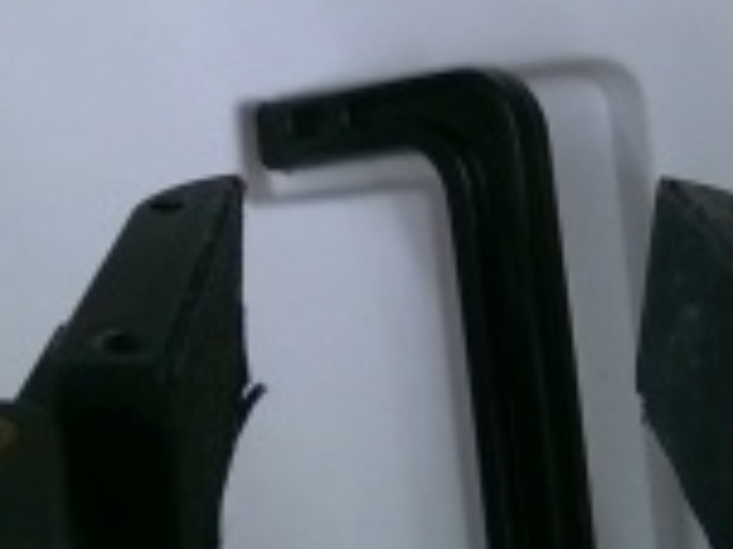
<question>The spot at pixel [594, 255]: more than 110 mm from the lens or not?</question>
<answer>yes</answer>
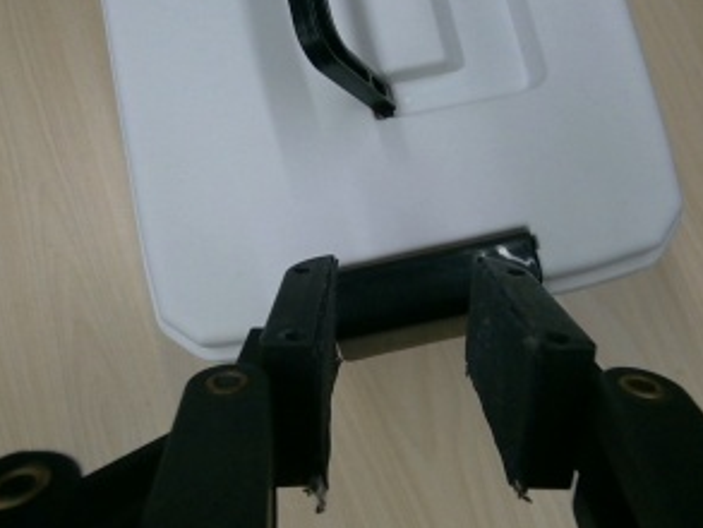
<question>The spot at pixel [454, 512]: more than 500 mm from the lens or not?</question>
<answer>no</answer>
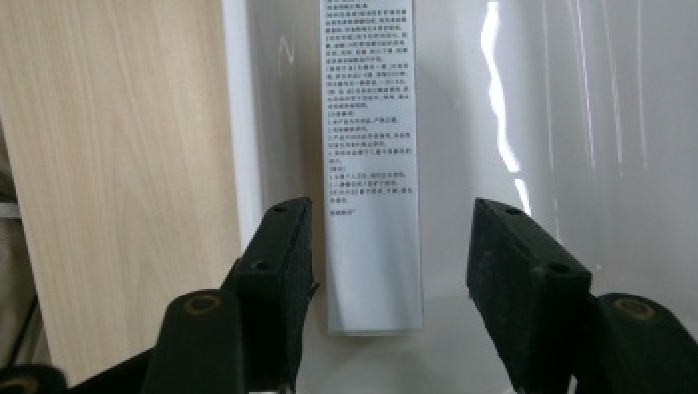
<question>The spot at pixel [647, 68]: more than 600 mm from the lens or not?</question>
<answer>no</answer>
